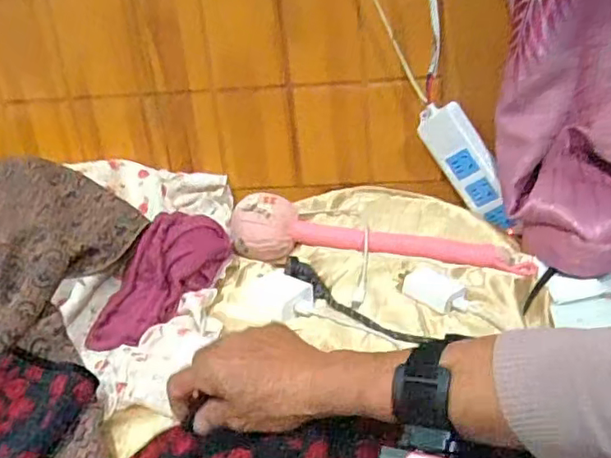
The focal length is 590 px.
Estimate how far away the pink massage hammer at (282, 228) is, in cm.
67.5
